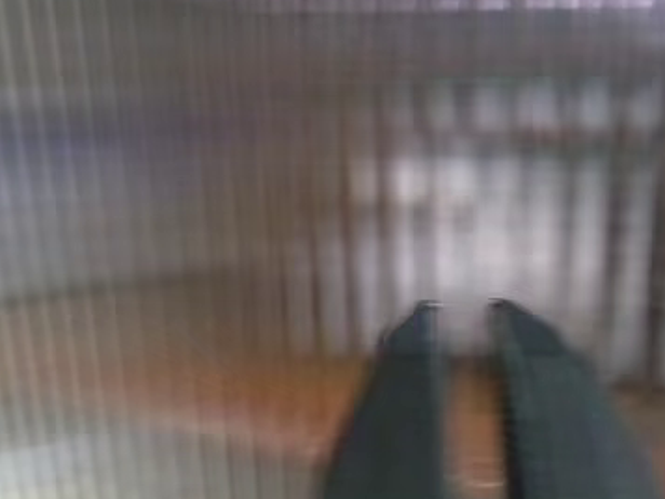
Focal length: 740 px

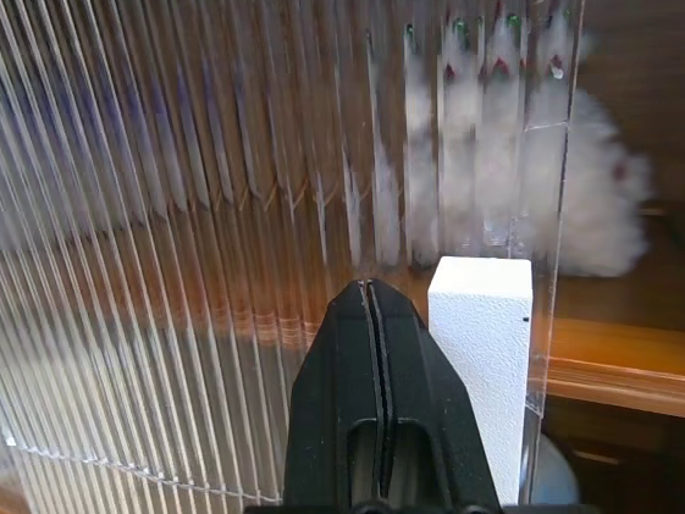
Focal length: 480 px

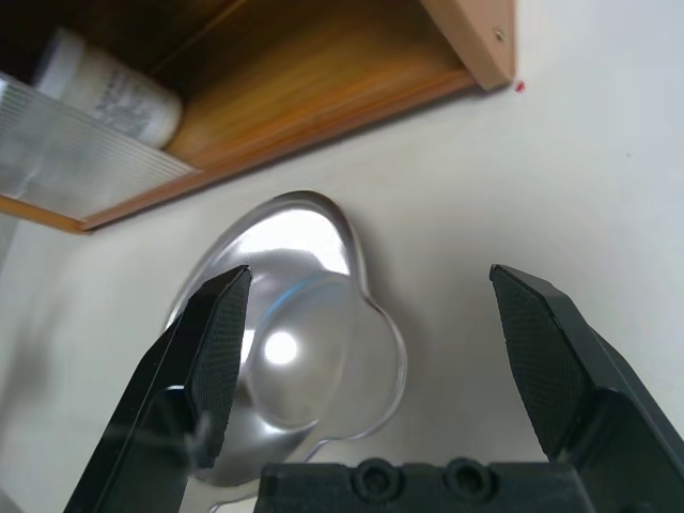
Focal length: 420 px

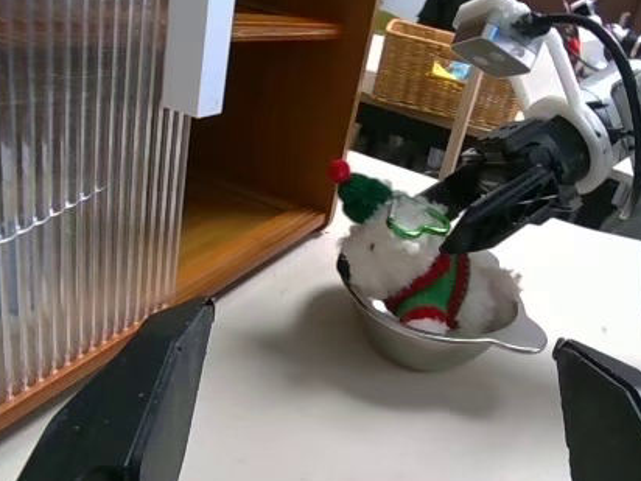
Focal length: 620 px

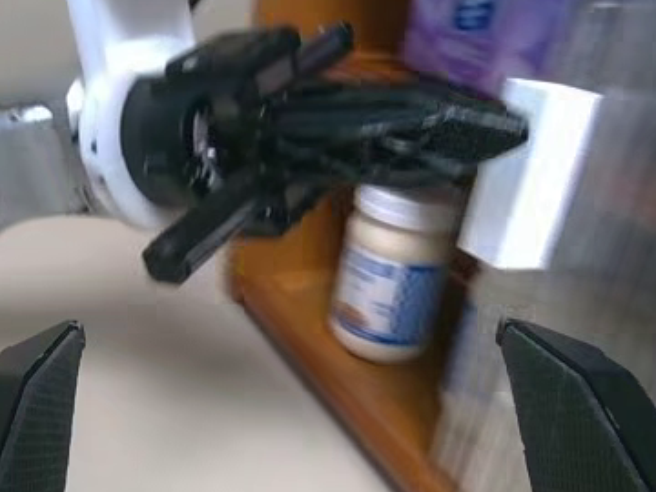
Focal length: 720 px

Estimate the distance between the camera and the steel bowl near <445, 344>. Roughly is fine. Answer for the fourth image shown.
Approximately 14 inches.
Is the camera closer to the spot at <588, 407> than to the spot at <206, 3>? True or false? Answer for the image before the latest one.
true
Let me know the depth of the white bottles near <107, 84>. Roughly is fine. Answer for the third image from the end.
Roughly 11 inches from the viewpoint.
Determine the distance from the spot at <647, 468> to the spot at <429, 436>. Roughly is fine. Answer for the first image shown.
~1 inch
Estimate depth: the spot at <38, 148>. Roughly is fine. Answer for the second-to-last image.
Its depth is about 9 inches.
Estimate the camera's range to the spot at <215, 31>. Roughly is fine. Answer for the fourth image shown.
Depth: 10 inches.
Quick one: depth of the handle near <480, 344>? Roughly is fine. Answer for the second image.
Around 4 inches.
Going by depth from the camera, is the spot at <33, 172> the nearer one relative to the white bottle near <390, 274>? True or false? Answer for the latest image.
true
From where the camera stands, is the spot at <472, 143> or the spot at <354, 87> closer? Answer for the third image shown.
It looks like the spot at <472, 143> is nearer.
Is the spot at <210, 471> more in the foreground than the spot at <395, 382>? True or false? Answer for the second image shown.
false
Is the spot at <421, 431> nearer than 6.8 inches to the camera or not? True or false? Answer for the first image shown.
true
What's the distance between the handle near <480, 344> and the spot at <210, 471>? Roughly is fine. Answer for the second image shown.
Around 7 inches.
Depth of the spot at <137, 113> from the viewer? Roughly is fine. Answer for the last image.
It's roughly 9 inches from the lens.
